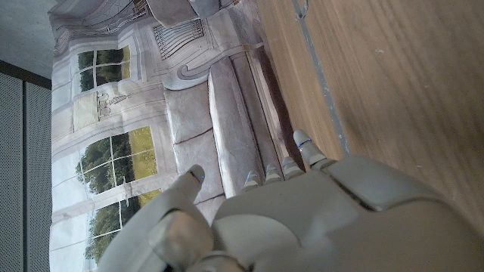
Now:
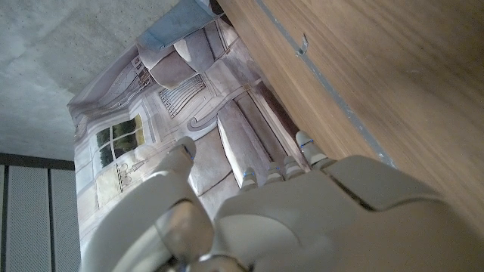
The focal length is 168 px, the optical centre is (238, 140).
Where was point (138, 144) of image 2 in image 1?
[123, 78]
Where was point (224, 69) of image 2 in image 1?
[227, 20]
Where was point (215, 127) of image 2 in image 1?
[205, 81]
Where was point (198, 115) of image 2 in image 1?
[190, 63]
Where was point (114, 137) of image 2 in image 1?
[98, 63]
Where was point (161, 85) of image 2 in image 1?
[157, 20]
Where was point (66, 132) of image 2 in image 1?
[45, 45]
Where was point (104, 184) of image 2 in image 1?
[82, 109]
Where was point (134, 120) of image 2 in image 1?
[123, 51]
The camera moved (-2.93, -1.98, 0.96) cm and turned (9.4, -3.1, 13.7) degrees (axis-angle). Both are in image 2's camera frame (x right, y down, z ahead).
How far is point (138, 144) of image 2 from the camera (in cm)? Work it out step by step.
Same point in image 1: (123, 78)
Lens distortion: small, but non-square pixels can throw off triangulation
Depth ≈ 64.5 cm
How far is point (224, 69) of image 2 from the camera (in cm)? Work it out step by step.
Same point in image 1: (227, 20)
Lens distortion: small, but non-square pixels can throw off triangulation
Depth ≈ 64.7 cm
